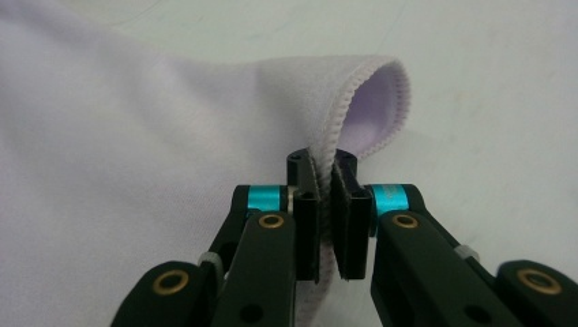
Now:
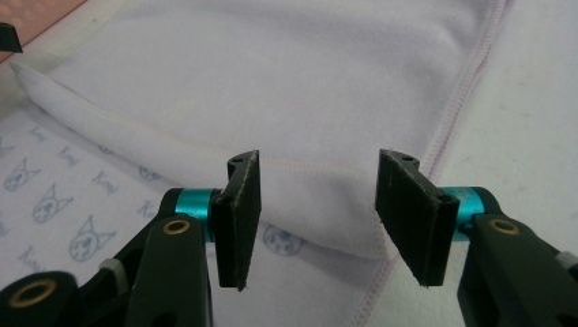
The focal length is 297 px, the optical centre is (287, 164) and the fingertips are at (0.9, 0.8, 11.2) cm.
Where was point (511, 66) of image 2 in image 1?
[462, 92]
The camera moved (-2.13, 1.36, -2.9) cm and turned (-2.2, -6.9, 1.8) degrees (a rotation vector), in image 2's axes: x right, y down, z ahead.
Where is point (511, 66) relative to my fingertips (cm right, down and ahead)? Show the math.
Same point in image 1: (462, 92)
Lens distortion: small
Without the rotation = (462, 92) rotated by (2.2, 6.9, -1.8) degrees = (514, 67)
Parallax in x = 514 − 511 = 3 px, too small to triangulate
Depth ≈ 18.0 cm
Right of the camera = (x − centre x) × depth ÷ focal length = (511 − 287) × 18.0 ÷ 297 = 13.6 cm
Down from the camera = (y − centre y) × depth ÷ focal length = (66 − 164) × 18.0 ÷ 297 = -5.9 cm
From the fingertips = (right, down, depth) − fingertips = (13.6, -5.9, 18.0) − (0.9, 0.8, 11.2) = (12.7, -6.7, 6.8) cm
Between the fingers? no
